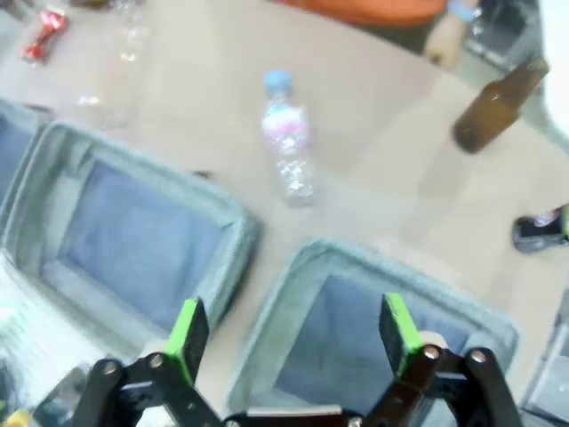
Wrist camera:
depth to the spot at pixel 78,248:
15.5 in.
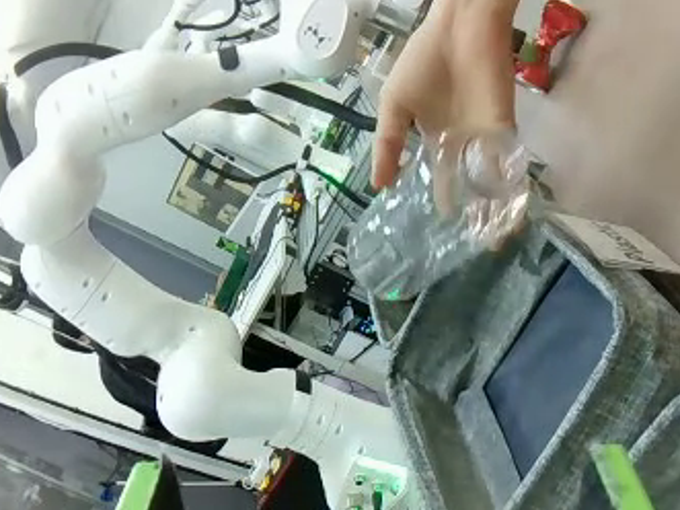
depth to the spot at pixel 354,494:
41.5 in.
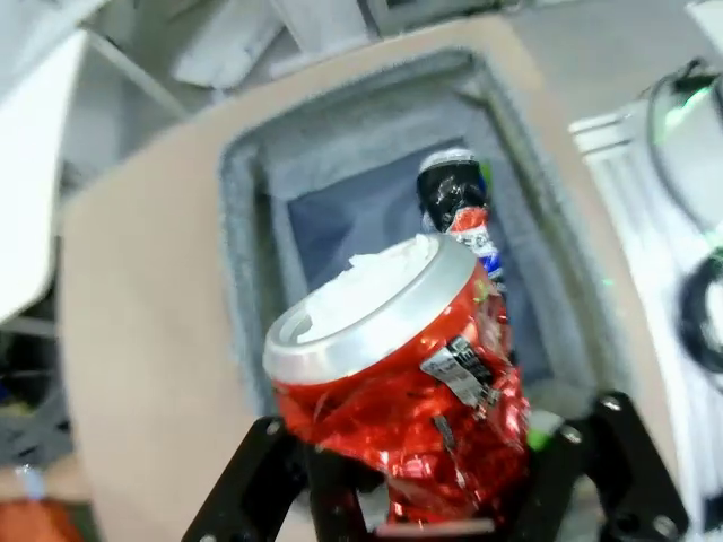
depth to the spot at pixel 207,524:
3.2 in.
